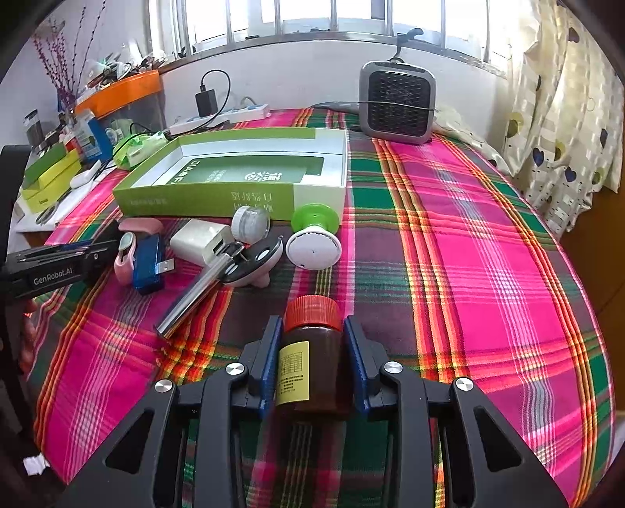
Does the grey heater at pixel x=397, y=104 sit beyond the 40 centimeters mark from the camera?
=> nope
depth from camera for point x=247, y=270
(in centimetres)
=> 12.9 centimeters
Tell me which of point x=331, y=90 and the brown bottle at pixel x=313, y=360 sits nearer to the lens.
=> the brown bottle at pixel x=313, y=360
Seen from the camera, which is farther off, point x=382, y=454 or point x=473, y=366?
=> point x=473, y=366
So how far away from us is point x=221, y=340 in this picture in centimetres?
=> 12.3 centimeters
